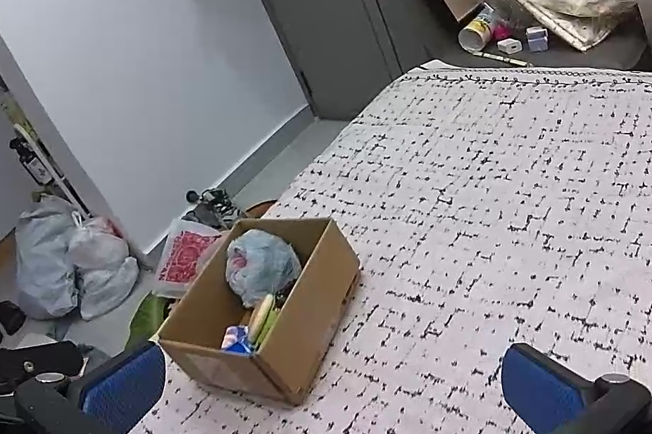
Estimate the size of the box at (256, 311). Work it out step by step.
Physical span: about 22.2 cm
Endpoints: (222, 388), (298, 219)
Span in the image = sqrt((298 - 222)^2 + (388 - 219)^2) = 185 px
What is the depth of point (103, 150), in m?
1.54
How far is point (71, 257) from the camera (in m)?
1.57
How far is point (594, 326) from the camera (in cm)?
45.1
